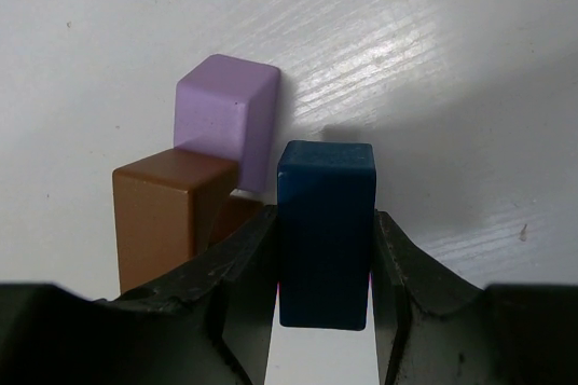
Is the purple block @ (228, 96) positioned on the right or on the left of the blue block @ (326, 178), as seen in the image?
left
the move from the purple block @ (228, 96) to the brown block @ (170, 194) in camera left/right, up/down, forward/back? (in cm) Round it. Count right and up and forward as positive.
-1, -3, -2
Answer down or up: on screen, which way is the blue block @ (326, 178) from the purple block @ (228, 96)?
down
